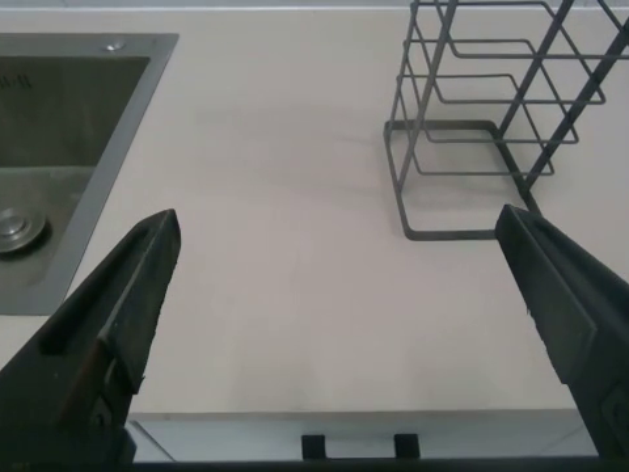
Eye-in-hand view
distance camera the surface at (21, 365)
Roughly 2.9 in

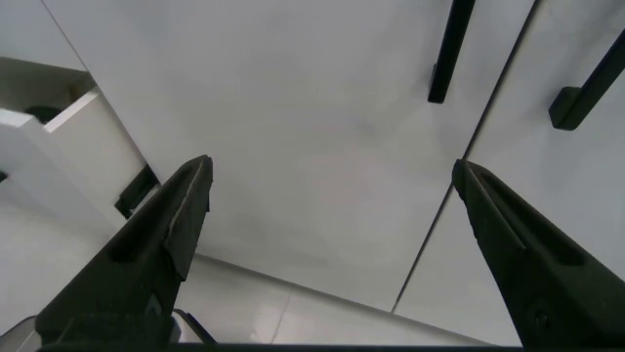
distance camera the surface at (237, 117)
Roughly 13.1 in

